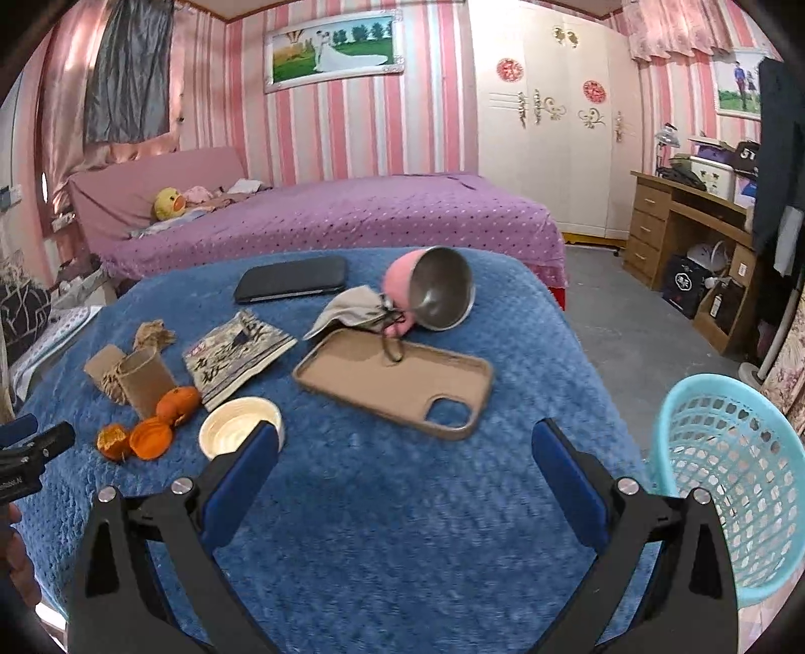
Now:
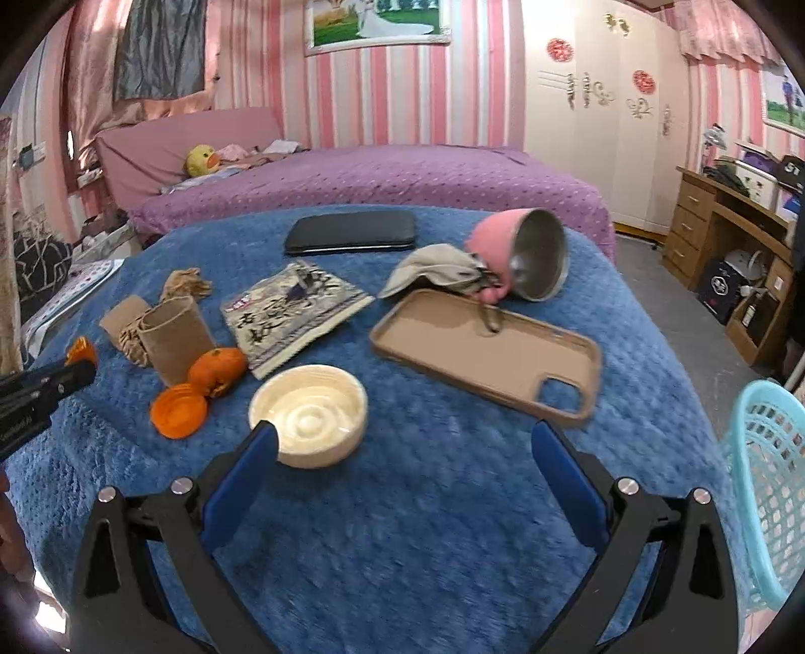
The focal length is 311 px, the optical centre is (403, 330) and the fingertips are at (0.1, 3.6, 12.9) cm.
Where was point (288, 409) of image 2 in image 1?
[228, 433]
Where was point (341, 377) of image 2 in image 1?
[264, 406]
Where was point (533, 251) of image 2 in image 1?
[442, 284]
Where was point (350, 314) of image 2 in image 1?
[278, 355]
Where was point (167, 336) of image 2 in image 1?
[138, 379]
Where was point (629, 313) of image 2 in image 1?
[536, 331]
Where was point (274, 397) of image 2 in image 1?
[218, 424]
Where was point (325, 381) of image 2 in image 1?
[254, 410]
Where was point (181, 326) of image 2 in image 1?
[148, 371]
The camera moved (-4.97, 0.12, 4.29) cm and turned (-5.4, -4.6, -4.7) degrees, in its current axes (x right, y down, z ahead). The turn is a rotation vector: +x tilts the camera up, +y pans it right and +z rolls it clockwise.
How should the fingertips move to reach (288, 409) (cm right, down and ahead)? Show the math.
In image 1: (228, 433)
Lens distortion: too large to triangulate
Estimated depth ≈ 15.4 cm
Right of the camera ≈ -6.1 cm
Down from the camera ≈ 4.2 cm
Offset = (right, down, depth) - fingertips = (-6.1, 4.2, 15.4) - (0.1, 3.6, 12.9) = (-6.2, 0.6, 2.5) cm
Between the fingers? no
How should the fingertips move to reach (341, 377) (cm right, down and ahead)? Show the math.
In image 1: (264, 406)
Lens distortion: too large to triangulate
Estimated depth ≈ 16.5 cm
Right of the camera ≈ -3.4 cm
Down from the camera ≈ 2.6 cm
Offset = (right, down, depth) - fingertips = (-3.4, 2.6, 16.5) - (0.1, 3.6, 12.9) = (-3.5, -1.0, 3.6) cm
Between the fingers? no
